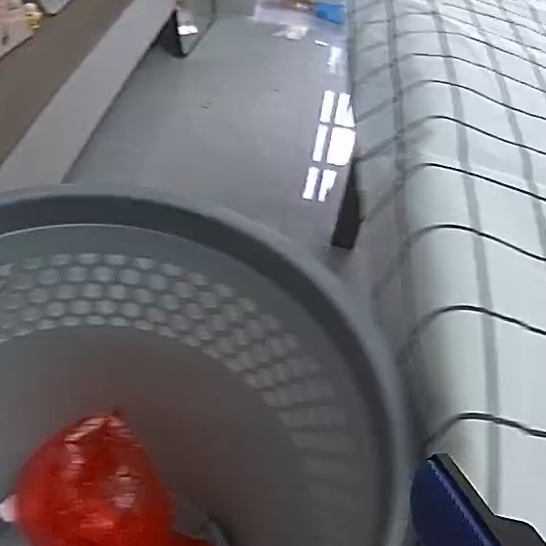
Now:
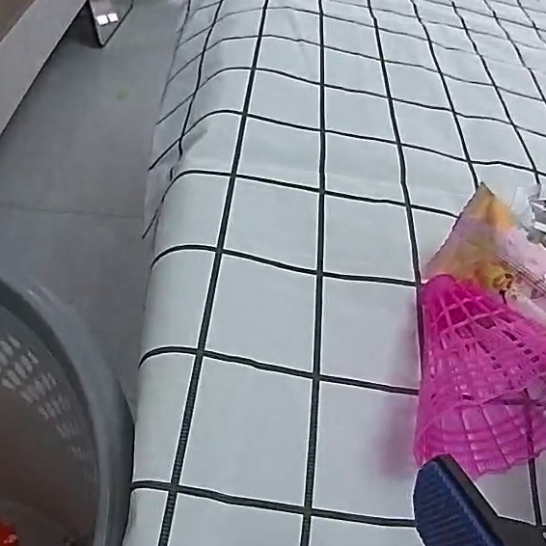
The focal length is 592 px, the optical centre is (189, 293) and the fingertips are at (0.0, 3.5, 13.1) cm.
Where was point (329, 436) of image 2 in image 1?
out of view
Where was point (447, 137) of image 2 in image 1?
out of view
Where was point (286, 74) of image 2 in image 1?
[478, 93]
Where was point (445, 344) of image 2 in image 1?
out of view
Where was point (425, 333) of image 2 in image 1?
out of view
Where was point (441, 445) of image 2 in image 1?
out of view
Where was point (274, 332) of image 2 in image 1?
[529, 302]
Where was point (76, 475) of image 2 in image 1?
[272, 443]
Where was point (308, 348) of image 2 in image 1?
out of view
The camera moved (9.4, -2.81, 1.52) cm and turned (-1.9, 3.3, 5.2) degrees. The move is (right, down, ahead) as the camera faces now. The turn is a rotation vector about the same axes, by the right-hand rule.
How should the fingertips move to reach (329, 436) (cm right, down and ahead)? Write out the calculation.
Match in image 1: out of view, so can't triangulate
Depth by eye ~ 17.5 cm
Right of the camera ~ 4.3 cm
Down from the camera ~ 4.4 cm
From the fingertips = (right, down, depth) - fingertips = (4.3, 4.4, 17.5) - (0.0, 3.5, 13.1) = (4.3, 0.9, 4.4) cm
If I closed now, would that point be between the fingertips? no
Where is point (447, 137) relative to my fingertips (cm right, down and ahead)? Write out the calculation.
Match in image 1: out of view, so can't triangulate
Depth by eye ~ 28.3 cm
Right of the camera ~ 13.6 cm
Down from the camera ~ -8.2 cm
From the fingertips = (right, down, depth) - fingertips = (13.6, -8.2, 28.3) - (0.0, 3.5, 13.1) = (13.6, -11.7, 15.2) cm
If I closed now, would that point be between the fingertips? no
